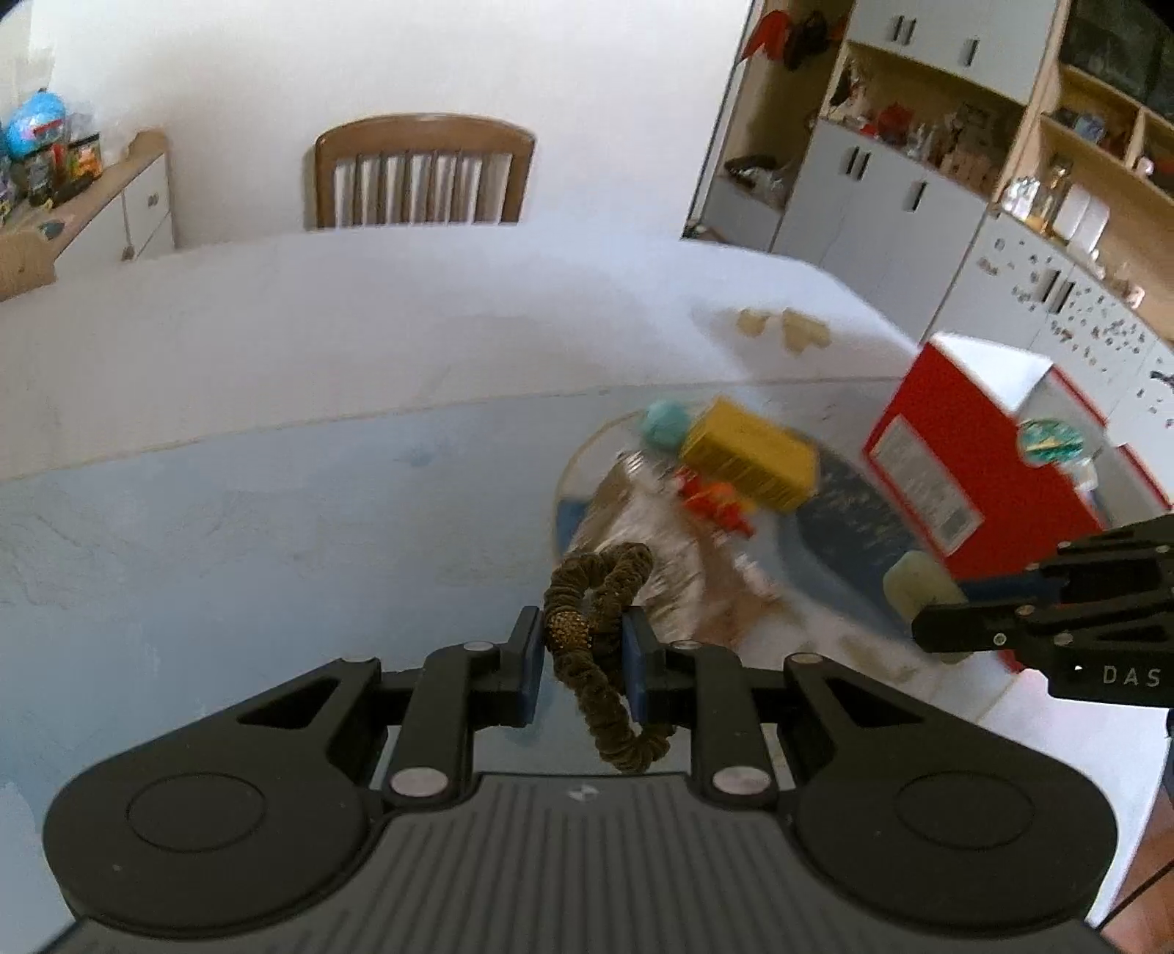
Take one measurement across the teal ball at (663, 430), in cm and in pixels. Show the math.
Real span ≈ 3.2 cm
Edge pixels: (656, 450), (675, 401)
Span in pixels = √((675 - 656)² + (450 - 401)²) = 53 px
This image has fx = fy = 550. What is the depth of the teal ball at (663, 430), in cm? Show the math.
Depth = focal length · real span / span in pixels = 550 · 3.2 / 53 = 33.2 cm
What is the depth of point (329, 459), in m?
0.273
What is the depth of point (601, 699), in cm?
13.9
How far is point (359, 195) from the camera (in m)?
0.945
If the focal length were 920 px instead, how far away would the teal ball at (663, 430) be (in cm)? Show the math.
Depth = focal length · real span / span in pixels = 920 · 3.2 / 53 = 55.5 cm
